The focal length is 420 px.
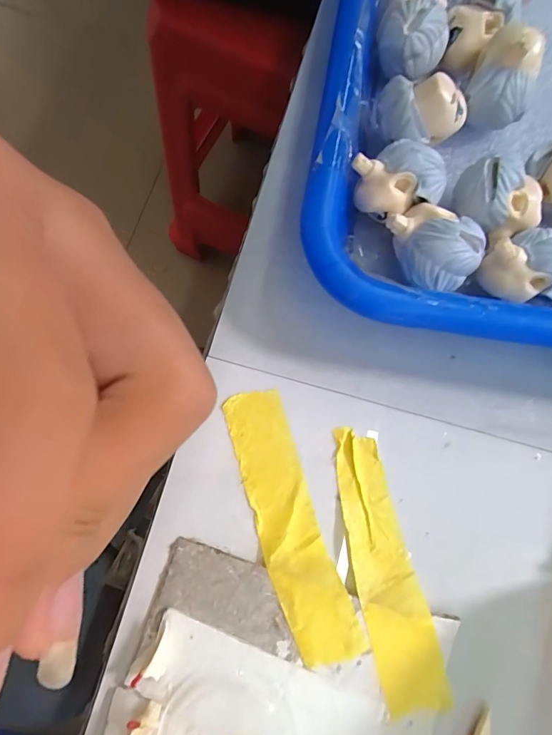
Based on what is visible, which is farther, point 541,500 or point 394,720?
point 541,500

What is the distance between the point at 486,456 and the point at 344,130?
0.116 m

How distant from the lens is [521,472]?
0.458 feet

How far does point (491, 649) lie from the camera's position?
0.125 metres

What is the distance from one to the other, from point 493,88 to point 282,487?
148 mm

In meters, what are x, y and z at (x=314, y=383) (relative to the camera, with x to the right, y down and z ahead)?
(0.013, 0.006, 0.144)

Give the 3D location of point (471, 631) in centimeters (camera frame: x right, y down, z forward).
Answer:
(6.0, 8.2, 12.5)

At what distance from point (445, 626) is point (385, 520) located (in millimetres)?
34

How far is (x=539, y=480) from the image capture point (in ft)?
0.456

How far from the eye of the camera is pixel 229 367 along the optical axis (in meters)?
0.145

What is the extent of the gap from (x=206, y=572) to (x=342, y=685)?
0.168 feet

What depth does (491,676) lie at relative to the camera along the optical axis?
0.404ft

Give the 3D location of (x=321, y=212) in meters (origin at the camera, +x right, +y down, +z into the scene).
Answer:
(0.014, -0.046, 0.127)

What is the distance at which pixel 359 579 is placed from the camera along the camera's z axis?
4.96 inches

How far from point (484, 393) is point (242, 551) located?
9.7 centimetres

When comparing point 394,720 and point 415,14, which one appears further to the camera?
point 415,14

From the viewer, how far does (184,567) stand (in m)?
0.127

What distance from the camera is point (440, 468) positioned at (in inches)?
5.48

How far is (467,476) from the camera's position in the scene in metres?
0.139
